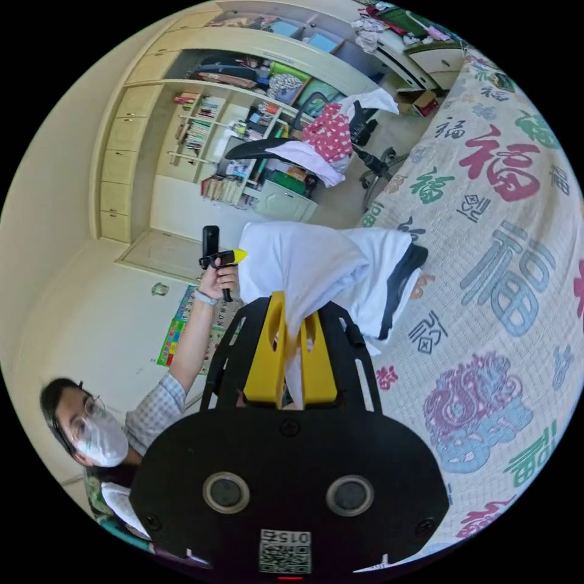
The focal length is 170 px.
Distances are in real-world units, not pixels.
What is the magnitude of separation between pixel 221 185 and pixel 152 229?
1591mm

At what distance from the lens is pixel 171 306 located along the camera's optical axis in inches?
53.85

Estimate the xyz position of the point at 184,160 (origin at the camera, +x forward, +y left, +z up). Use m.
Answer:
(1.413, 1.307, 1.628)

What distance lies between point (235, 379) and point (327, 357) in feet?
0.13

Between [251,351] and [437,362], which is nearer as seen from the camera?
[251,351]

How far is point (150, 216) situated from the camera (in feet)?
6.05

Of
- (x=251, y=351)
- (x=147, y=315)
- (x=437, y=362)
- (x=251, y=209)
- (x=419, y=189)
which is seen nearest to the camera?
(x=251, y=351)

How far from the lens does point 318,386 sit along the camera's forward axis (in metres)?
0.06

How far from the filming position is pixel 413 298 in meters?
0.25

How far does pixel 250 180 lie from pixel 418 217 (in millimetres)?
1678

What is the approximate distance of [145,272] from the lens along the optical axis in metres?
1.45

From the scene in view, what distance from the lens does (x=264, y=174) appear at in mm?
1501

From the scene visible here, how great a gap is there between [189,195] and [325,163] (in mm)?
2030

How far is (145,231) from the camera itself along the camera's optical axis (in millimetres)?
1840

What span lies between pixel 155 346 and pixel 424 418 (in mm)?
1554

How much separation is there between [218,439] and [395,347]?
0.31 metres

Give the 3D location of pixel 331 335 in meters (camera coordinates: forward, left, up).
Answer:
(0.083, -0.019, -0.020)

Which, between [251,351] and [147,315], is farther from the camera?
[147,315]

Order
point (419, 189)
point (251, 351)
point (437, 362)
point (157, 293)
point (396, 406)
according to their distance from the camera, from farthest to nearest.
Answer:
point (157, 293) → point (419, 189) → point (396, 406) → point (437, 362) → point (251, 351)

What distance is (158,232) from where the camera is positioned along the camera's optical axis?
2015 mm

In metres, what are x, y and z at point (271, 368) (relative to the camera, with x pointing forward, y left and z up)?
(0.068, 0.009, -0.031)

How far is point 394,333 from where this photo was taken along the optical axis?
10.73 inches

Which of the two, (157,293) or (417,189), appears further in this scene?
(157,293)
